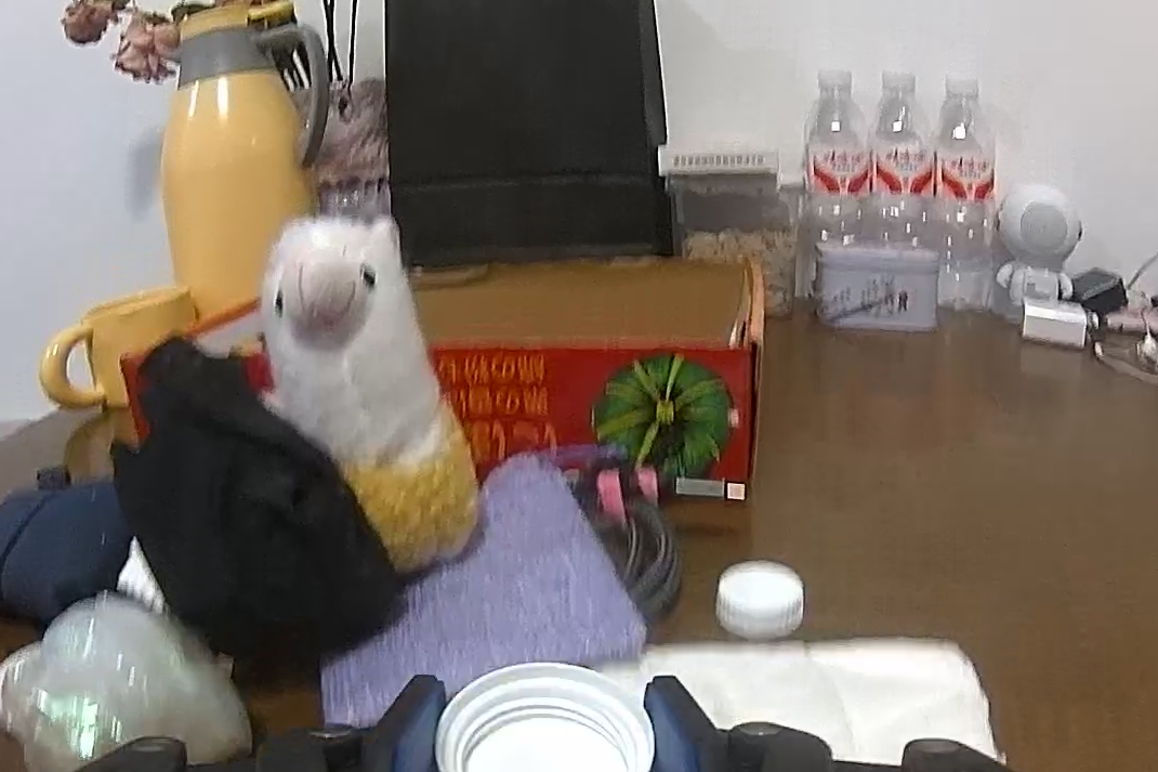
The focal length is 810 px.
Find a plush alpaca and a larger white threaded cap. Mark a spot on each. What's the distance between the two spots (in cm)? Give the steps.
Plush alpaca: pixel (362, 380), depth ≈ 23.2 cm
Larger white threaded cap: pixel (544, 769), depth ≈ 12.1 cm
Gap in the image plane ≈ 9.4 cm
Depth gap = 23.2 - 12.1 = 11.1 cm
Distance = √(gap in the image plane² + depth gap²) = √(9.4² + 11.1²) = 14.5 cm
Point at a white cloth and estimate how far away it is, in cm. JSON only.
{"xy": [876, 683], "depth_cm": 20.8}
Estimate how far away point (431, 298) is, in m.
0.570
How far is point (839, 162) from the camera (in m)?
0.656
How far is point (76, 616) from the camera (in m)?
0.186
